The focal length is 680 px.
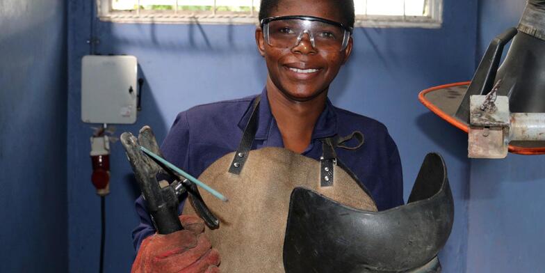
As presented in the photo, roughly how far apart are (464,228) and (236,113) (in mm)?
2045

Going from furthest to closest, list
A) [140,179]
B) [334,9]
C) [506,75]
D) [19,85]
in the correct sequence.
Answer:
[19,85] → [334,9] → [140,179] → [506,75]

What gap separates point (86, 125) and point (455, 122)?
2534 mm

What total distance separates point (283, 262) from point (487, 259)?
2126 mm

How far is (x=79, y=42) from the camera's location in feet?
10.8

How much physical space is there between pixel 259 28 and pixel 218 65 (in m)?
1.54

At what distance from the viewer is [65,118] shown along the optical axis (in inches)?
131

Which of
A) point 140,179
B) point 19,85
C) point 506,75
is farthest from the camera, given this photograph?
point 19,85

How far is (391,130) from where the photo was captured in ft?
11.0

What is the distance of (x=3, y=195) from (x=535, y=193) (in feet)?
6.56

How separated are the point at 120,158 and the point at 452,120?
2.45 m

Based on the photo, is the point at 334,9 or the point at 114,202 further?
the point at 114,202

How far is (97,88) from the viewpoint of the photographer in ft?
10.7

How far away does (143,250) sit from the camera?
1419 mm

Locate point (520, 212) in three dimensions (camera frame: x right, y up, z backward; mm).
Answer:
(1028, -316, -2812)

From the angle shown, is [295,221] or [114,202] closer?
[295,221]

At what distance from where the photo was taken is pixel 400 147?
3.37 metres

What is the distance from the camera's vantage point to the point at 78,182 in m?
3.33

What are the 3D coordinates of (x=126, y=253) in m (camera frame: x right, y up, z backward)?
(-0.73, -0.58, -3.37)

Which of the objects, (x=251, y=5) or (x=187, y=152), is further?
(x=251, y=5)

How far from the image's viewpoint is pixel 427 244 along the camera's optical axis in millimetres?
1225

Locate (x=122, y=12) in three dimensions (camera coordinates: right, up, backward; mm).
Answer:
(-720, 593, -3260)

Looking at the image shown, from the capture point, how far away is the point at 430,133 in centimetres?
338
